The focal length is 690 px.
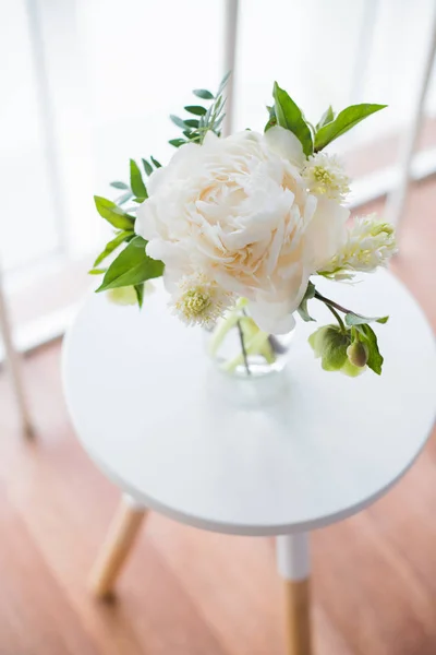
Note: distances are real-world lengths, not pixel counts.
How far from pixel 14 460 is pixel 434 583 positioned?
2.47 feet

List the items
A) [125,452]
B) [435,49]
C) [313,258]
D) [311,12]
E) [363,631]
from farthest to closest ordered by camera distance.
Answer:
1. [311,12]
2. [435,49]
3. [363,631]
4. [125,452]
5. [313,258]

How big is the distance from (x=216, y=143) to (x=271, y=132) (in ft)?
0.15

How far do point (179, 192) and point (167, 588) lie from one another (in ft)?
2.53

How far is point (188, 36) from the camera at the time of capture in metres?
1.36

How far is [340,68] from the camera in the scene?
1770 mm

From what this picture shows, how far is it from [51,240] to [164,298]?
669mm

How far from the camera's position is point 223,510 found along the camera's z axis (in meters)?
0.71

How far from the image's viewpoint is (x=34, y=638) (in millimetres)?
1051

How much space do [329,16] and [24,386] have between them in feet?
3.66

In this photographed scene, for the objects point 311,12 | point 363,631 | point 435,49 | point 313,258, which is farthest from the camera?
point 311,12

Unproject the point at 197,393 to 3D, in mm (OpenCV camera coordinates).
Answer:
(-24, 78, 817)

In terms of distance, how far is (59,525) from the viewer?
1.17 metres

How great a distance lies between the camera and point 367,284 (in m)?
0.92

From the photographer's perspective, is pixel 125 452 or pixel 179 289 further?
pixel 125 452

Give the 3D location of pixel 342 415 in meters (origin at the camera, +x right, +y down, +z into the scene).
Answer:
(0.14, 0.10, 0.79)

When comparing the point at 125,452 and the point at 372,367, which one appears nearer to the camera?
the point at 372,367

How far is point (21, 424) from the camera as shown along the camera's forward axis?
4.12 ft

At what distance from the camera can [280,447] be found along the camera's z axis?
769 millimetres

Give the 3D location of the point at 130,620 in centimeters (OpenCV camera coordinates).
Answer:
(-14, 46, 108)

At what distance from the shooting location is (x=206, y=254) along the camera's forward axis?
0.54 metres

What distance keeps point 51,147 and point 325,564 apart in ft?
2.98

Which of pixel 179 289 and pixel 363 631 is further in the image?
pixel 363 631
